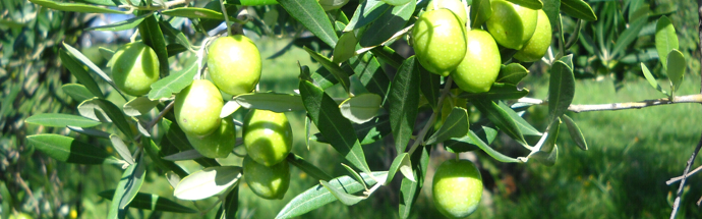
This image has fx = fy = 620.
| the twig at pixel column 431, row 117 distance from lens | 241 millimetres |
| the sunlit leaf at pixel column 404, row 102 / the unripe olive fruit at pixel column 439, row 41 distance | 35 millimetres |
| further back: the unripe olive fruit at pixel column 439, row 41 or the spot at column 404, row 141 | The spot at column 404, row 141 |
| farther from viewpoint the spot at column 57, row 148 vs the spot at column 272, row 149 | The spot at column 57, row 148 |
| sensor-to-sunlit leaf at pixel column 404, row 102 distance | 224 millimetres |
